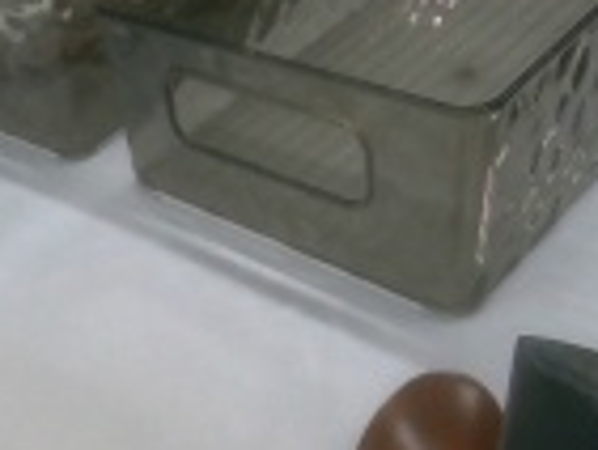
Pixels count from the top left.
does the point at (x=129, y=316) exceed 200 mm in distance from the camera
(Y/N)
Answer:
Y
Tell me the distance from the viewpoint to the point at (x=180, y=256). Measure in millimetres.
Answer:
341 mm
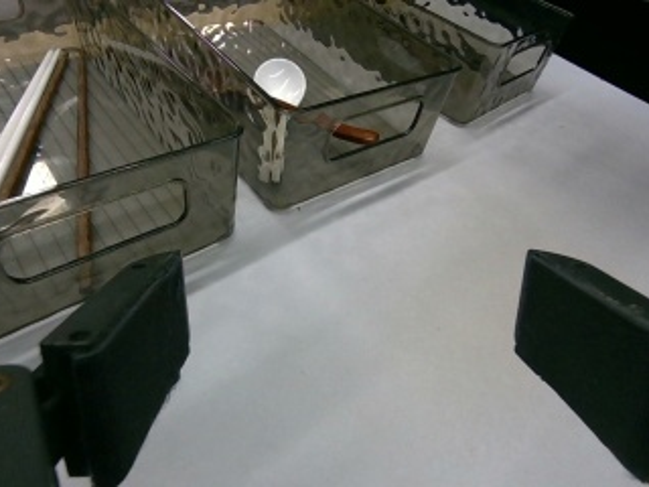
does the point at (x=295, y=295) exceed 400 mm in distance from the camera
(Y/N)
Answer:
N
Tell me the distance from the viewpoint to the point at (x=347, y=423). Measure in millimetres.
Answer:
208 mm
